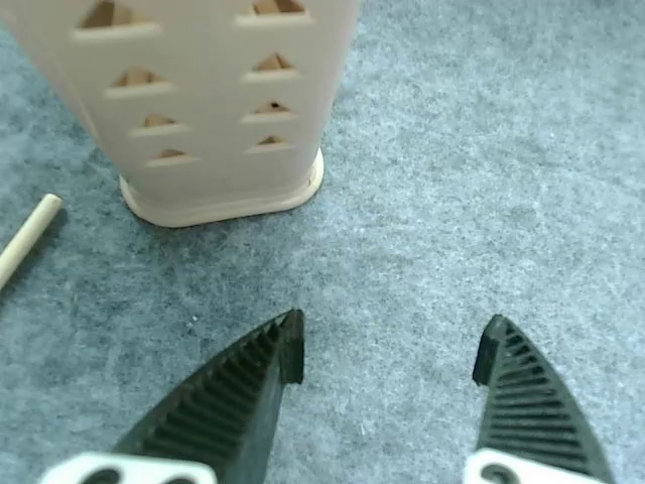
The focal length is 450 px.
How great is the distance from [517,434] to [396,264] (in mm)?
95

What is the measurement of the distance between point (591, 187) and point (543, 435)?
0.15m

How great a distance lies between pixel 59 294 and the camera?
149 millimetres

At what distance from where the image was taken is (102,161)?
0.17 m

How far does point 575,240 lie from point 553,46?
0.10m

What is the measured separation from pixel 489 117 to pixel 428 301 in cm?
8.7

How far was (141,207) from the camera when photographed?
0.16 meters

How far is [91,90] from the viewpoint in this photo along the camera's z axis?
9.4cm

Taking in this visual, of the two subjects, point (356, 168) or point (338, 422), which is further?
point (356, 168)

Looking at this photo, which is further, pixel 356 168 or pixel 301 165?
pixel 356 168

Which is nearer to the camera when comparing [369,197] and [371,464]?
[371,464]

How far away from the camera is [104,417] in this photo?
14.0 cm

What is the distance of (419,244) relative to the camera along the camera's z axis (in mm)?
175

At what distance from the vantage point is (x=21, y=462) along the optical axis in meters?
0.13

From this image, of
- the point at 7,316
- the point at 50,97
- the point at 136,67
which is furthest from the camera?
the point at 50,97

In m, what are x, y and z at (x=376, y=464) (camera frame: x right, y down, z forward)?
(0.014, 0.073, 0.149)

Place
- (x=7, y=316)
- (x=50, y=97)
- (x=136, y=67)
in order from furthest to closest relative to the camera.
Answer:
(x=50, y=97) > (x=7, y=316) > (x=136, y=67)

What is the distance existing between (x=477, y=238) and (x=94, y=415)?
146 millimetres

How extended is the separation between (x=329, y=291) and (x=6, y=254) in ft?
0.34

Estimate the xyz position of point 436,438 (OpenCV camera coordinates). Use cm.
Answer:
(3.5, 6.7, 15.5)

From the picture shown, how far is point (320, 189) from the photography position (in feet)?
0.57

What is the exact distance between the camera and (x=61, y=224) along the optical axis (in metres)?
0.16

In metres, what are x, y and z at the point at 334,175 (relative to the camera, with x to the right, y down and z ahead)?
(0.000, -0.025, 0.178)
